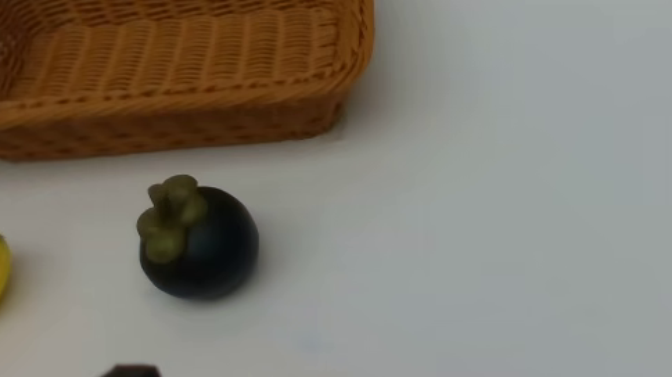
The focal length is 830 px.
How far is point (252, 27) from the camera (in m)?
0.649
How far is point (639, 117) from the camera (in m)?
0.554
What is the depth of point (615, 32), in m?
0.619
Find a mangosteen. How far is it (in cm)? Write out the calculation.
Position in the image: (196, 243)
Edge pixels: (137, 220), (255, 261)
Apparent size = √((255 - 137)² + (261 - 220)²) = 125 px
True size ≈ 6.6 cm
Depth = focal length · true size / apparent size = 830 · 6.6 / 125 = 43.8 cm
